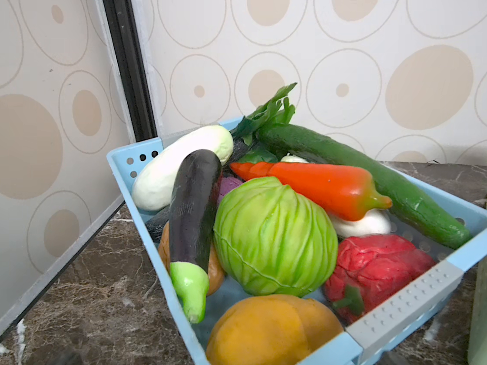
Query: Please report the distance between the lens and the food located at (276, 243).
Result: 190 millimetres
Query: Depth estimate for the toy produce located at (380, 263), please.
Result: 199 millimetres
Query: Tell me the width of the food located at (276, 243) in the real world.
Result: 89 millimetres
